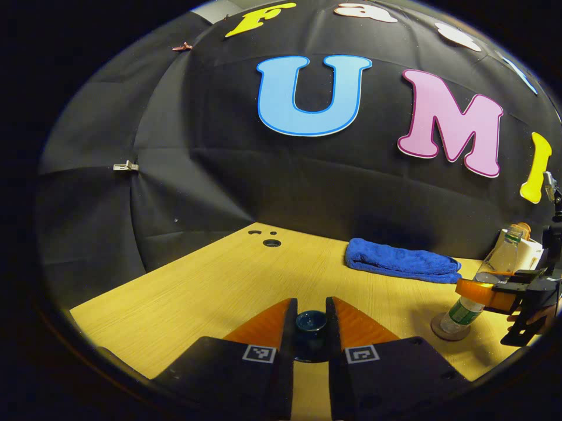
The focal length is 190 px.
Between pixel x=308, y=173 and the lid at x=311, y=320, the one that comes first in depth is the lid at x=311, y=320.
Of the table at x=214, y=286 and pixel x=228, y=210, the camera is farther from pixel x=228, y=210.
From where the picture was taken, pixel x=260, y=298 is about 12.4 inches away.
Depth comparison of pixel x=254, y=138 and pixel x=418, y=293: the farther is pixel x=254, y=138.
